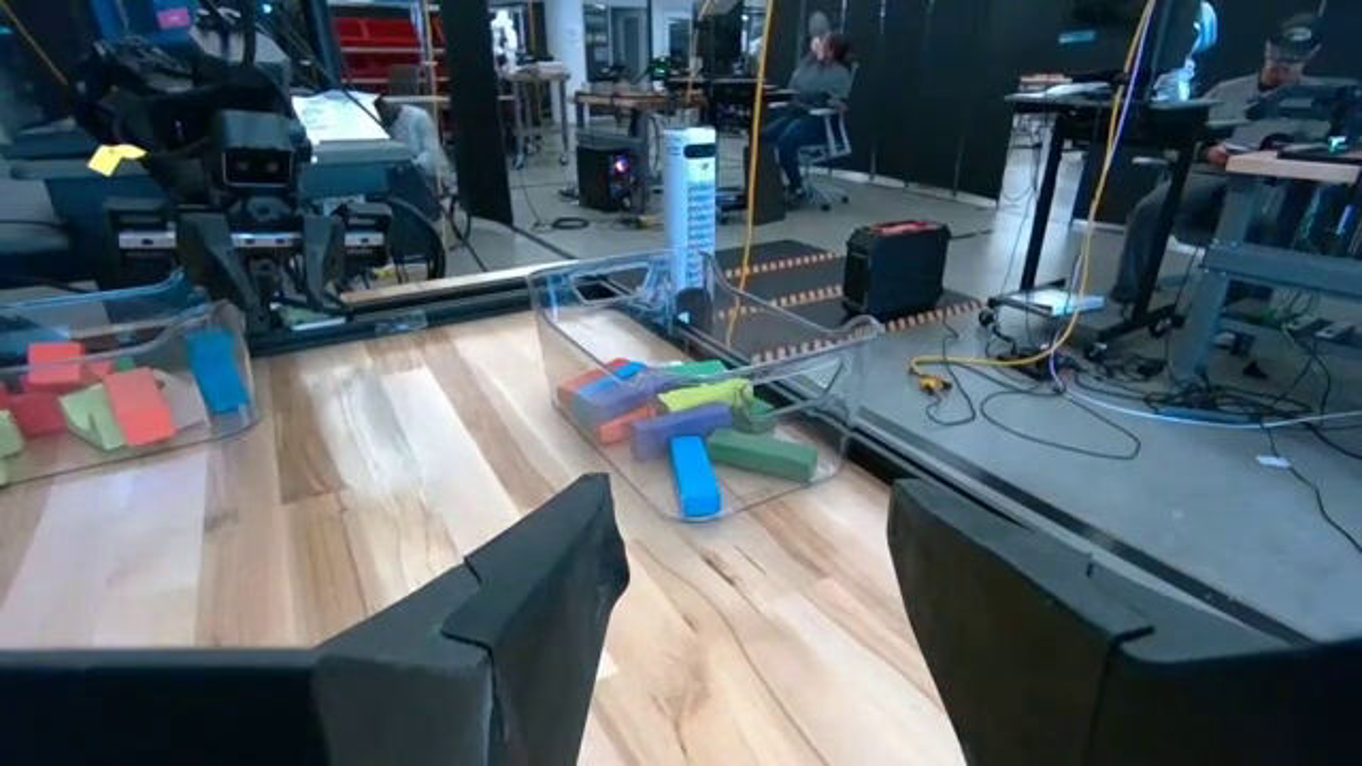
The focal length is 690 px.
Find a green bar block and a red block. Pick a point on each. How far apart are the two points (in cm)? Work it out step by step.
Green bar block: at (769, 456), depth ≈ 48.1 cm
Red block: at (143, 415), depth ≈ 50.0 cm
Difference in the image plane ≈ 45.7 cm
Depth difference = 50.0 - 48.1 = 1.9 cm
Distance = √(difference in the image plane² + depth difference²) = √(45.7² + 1.9²) = 45.7 cm
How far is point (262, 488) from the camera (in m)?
0.46
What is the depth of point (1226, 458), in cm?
237.3
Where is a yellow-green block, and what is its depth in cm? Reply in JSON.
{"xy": [88, 411], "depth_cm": 49.8}
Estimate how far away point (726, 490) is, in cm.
46.6
